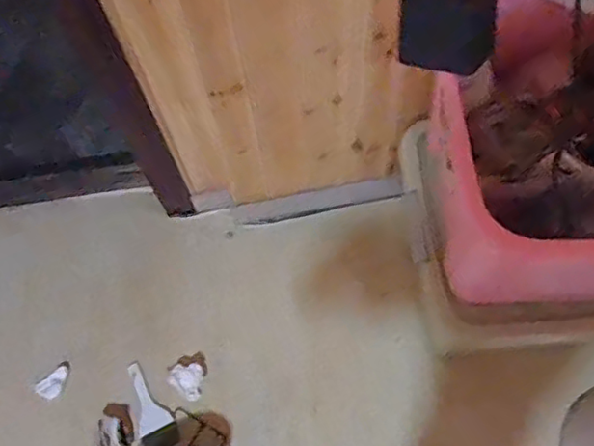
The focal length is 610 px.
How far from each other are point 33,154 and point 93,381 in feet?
2.269

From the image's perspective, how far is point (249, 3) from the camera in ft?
2.806

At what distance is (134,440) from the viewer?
1265 millimetres

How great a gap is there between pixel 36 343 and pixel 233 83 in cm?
77.8

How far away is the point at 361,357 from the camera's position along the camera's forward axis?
1337 millimetres

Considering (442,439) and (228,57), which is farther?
(442,439)

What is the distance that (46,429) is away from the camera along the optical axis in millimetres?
1295

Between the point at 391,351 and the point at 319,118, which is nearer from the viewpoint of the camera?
the point at 319,118

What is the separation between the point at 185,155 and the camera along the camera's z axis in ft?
4.137

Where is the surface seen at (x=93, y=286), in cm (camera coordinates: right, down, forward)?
(-47.4, 14.7, 142.3)

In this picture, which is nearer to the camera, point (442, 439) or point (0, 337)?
point (442, 439)

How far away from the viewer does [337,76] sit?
3.425ft

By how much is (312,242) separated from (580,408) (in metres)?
0.672

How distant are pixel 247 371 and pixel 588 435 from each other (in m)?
0.711

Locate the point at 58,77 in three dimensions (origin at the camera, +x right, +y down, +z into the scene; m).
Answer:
(-0.655, -0.398, 1.682)

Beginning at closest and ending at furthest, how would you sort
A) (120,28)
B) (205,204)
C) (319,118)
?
(120,28)
(319,118)
(205,204)

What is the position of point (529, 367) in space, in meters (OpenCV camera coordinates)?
(0.504, 0.312, 1.325)

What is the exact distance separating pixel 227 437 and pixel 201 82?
72.7 centimetres

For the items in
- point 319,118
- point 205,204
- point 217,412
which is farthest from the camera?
point 205,204

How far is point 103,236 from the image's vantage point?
1458mm

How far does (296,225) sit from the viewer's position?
4.827 feet

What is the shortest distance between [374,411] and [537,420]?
33.3 cm

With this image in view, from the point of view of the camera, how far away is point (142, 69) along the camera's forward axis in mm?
1000
